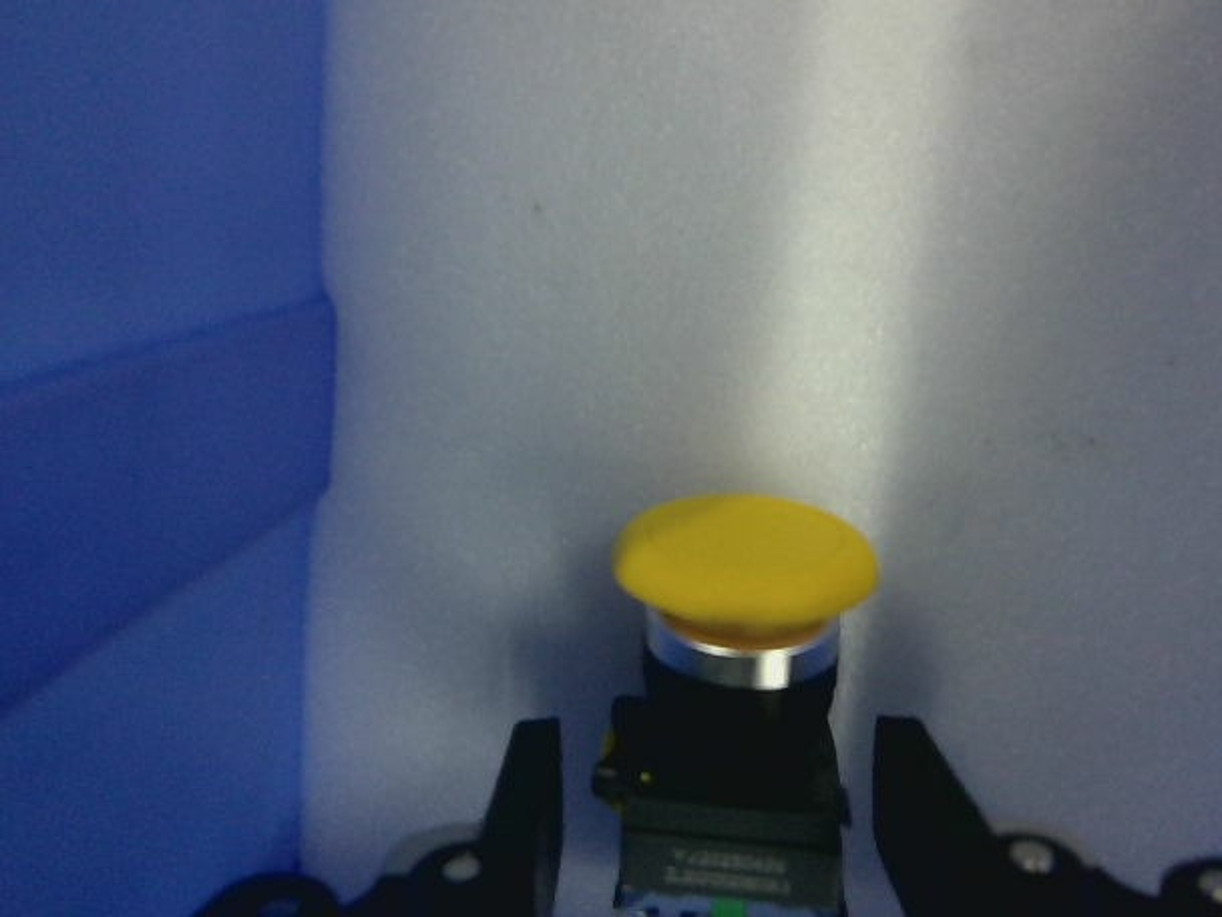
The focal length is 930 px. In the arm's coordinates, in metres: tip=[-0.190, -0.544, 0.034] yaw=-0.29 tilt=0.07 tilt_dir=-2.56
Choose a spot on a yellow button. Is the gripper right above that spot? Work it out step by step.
Yellow button: at (738, 566)
Where the gripper would land: (716, 771)
Offset right in the image: about 0.004 m
Offset up in the image: about 0.041 m
Image right, in the arm's axes = (cos(yaw), sin(yaw)) = (cos(-0.29), sin(-0.29)) = (0.958, -0.286)
Image up, in the arm's axes = (-sin(yaw), cos(yaw)) = (0.286, 0.958)
Move = offset right * image right + offset up * image up = 0.004 * (0.958, -0.286) + 0.041 * (0.286, 0.958) = (0.016, 0.038) m
New position = tip + move = (-0.190, -0.544) + (0.016, 0.038) = (-0.174, -0.506) m
Distance to move = sqrt(0.016^2 + 0.038^2) = 0.041 m
Lined up (within 0.02 m)? 0.041 >= 0.02, so no
